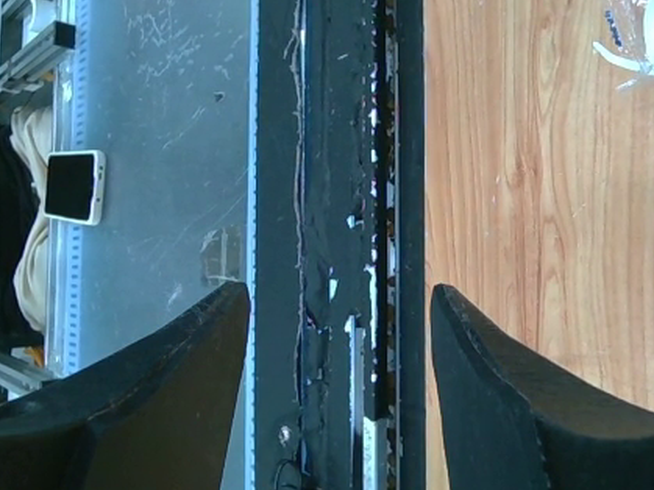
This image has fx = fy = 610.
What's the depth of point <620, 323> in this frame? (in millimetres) 246 mm
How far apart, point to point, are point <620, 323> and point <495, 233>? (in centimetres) 7.2 cm
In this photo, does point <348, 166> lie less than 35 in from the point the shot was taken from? yes
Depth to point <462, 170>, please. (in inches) 12.1 in
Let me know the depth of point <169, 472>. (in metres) 0.095 m
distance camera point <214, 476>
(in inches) 4.8 in
